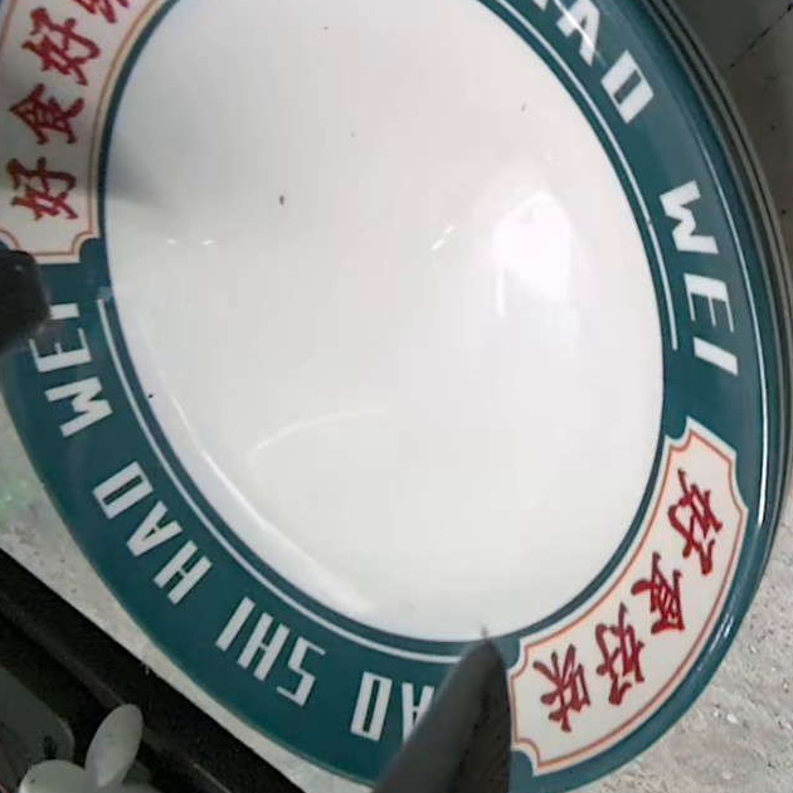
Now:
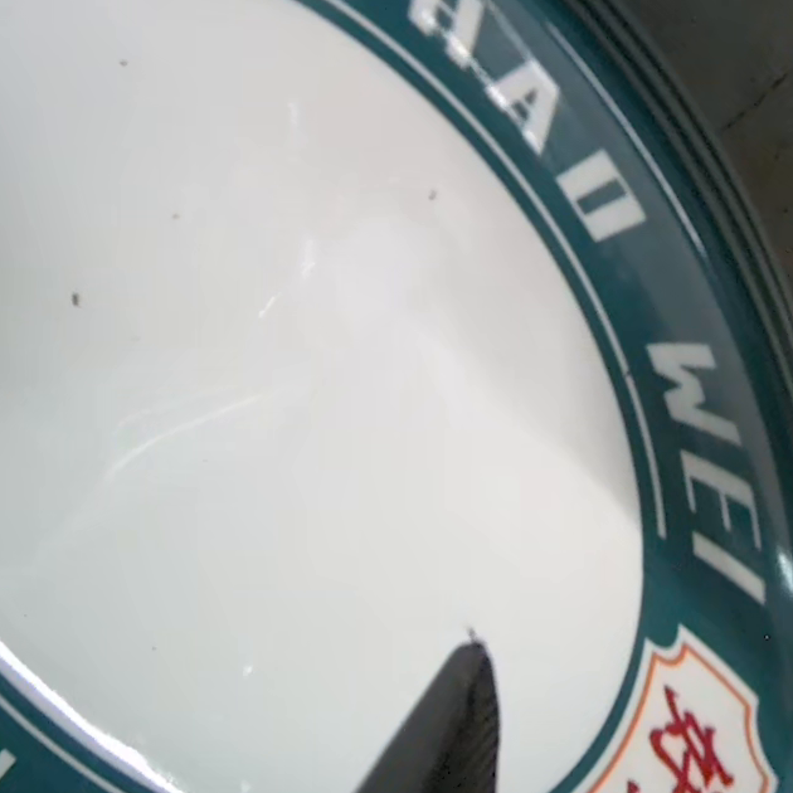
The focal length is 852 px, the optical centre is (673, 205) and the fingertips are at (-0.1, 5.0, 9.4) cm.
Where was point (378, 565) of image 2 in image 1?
[477, 397]
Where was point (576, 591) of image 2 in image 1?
[618, 411]
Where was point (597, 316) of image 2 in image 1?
[627, 179]
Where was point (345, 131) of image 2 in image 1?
[467, 64]
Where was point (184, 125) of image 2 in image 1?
[362, 67]
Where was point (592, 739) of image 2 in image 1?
[628, 526]
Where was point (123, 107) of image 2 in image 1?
[324, 56]
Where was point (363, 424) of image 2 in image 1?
[471, 284]
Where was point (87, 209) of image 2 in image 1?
[293, 131]
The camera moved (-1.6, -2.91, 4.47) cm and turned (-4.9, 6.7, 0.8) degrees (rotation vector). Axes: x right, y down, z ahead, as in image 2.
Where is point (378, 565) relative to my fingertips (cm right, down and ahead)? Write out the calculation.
In image 1: (477, 397)
Lens distortion: small
Without the rotation = (477, 397) rotated by (4.9, -6.7, -0.8) degrees = (375, 330)
Disparity in y = 330 - 565 = -235 px
Pixels from centre = 330 - 205 = 125 px
Depth = (focal length * move down - pixels from centre * move ahead) / disparity = (852 * (-2.91) - 125 * 4.47) / (-235) = (-2479.32 - 558.75) / (-235) = -3038.07 / (-235) = 12.9 cm
Right of the camera: about -4.5 cm
Down from the camera: about 5.1 cm
Offset = (right, down, depth) - fingertips = (-4.5, 5.1, 12.9) - (-0.1, 5.0, 9.4) = (-4.4, 0.1, 3.5) cm
Between the fingers? no
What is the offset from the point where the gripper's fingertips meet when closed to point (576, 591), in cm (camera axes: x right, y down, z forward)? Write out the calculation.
In image 1: (618, 411)
Lens distortion: small
Without the rotation = (618, 411) rotated by (4.9, -6.7, -0.8) degrees = (521, 339)
Disparity in y = 339 - 591 = -252 px
Pixels from centre = 339 - 205 = 134 px
Depth = (focal length * move down - pixels from centre * move ahead) / disparity = (852 * (-2.91) - 134 * 4.47) / (-252) = (-2479.32 - 598.98) / (-252) = -3078.3 / (-252) = 12.2 cm
Right of the camera: about -1.4 cm
Down from the camera: about 5.2 cm
Offset = (right, down, depth) - fingertips = (-1.4, 5.2, 12.2) - (-0.1, 5.0, 9.4) = (-1.3, 0.2, 2.8) cm
Between the fingers? no
